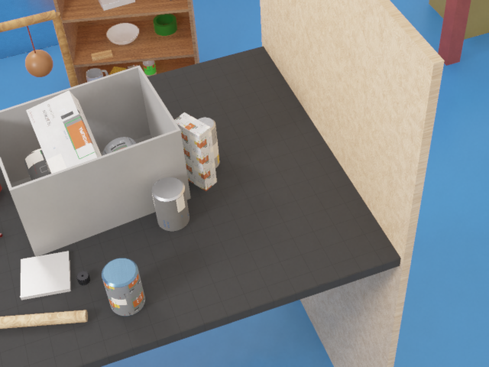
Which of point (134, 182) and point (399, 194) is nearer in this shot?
point (399, 194)

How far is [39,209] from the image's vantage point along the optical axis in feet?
5.504

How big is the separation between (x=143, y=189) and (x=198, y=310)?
12.32 inches

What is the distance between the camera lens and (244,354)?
8.533 feet

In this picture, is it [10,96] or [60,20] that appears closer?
[60,20]

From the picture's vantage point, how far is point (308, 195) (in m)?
1.856

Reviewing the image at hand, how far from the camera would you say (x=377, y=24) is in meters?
1.488

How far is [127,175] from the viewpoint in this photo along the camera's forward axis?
67.99 inches

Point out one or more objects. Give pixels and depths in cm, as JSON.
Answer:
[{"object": "box", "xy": [198, 151], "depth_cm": 179.4}, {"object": "can", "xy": [170, 203], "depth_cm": 172.7}]

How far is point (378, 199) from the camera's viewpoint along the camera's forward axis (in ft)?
5.714

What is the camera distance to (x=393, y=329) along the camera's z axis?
1.904 meters

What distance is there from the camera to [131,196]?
1776 millimetres

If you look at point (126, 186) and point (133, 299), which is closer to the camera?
point (133, 299)

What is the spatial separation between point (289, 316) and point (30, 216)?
48.95 inches

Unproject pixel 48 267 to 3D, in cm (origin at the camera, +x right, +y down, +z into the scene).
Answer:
(-43.3, 18.5, 173.4)

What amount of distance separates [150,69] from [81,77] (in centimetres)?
31.5

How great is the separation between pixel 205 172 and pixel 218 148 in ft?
0.306

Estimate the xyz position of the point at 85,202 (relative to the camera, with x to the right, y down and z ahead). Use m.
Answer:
(-0.349, 0.043, 1.726)
